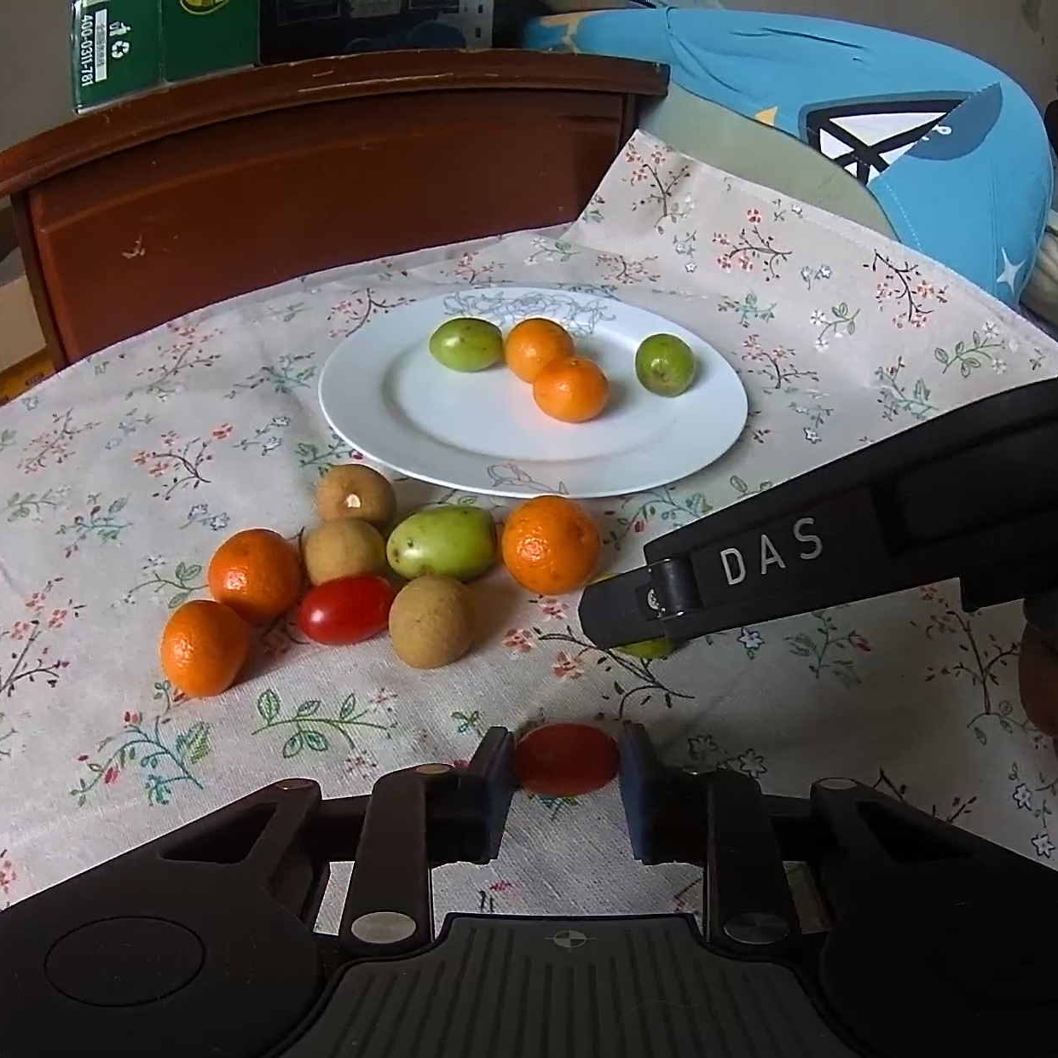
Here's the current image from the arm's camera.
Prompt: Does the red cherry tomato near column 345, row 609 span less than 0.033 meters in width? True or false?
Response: true

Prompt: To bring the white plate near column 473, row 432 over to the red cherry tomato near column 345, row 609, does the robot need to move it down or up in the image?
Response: down

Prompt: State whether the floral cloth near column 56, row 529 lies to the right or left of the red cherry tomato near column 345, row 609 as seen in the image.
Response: left

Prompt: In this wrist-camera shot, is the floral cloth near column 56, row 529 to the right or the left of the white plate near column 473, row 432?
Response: left

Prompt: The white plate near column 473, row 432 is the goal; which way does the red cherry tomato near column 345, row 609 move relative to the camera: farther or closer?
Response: farther

